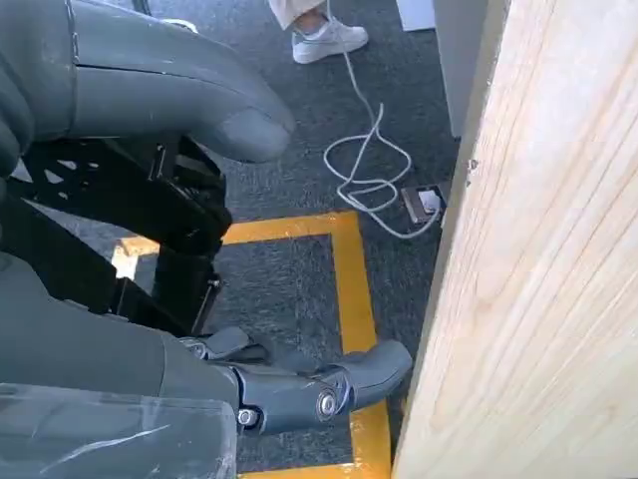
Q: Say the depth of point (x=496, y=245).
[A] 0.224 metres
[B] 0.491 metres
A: A
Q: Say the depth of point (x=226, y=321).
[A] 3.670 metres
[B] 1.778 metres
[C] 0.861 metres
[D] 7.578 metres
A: C
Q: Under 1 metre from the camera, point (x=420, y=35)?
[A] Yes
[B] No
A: B
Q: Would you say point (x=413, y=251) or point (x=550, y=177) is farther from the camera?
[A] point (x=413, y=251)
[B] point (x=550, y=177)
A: A
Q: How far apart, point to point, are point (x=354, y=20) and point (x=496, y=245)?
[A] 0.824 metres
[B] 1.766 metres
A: B
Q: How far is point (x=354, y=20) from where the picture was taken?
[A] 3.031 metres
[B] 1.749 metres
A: B
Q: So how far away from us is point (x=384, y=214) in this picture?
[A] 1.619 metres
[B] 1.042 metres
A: B
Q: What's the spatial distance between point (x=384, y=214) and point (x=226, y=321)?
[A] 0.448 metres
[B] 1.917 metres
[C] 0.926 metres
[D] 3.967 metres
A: A
